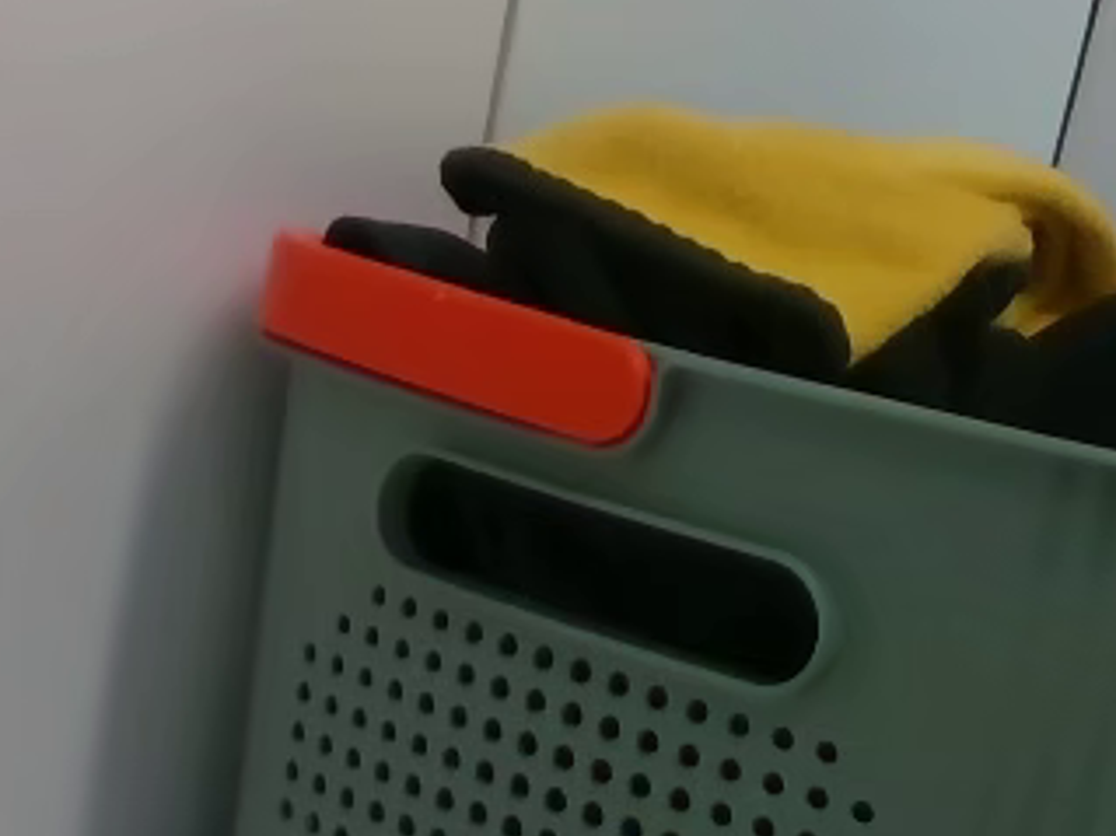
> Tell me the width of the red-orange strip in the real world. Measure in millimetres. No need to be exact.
24
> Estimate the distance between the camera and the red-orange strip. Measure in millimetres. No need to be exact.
452
